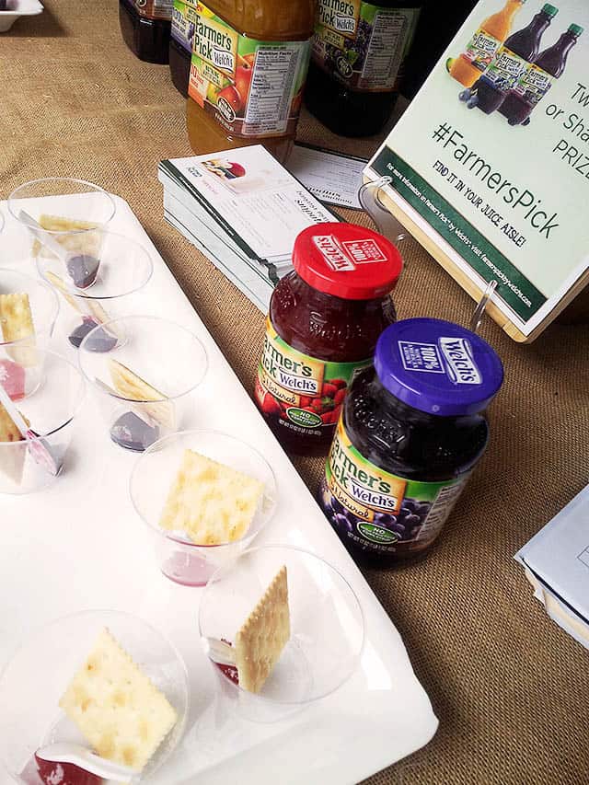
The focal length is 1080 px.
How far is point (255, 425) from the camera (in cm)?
63.0
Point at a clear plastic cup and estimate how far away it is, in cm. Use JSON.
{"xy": [309, 628], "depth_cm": 53.0}
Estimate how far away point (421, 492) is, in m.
0.526
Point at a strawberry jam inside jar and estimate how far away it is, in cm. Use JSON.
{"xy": [323, 329], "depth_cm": 56.8}
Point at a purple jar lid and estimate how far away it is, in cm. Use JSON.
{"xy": [438, 366], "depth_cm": 50.9}
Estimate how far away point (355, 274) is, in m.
0.546
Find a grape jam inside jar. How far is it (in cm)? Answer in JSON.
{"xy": [408, 438], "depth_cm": 51.8}
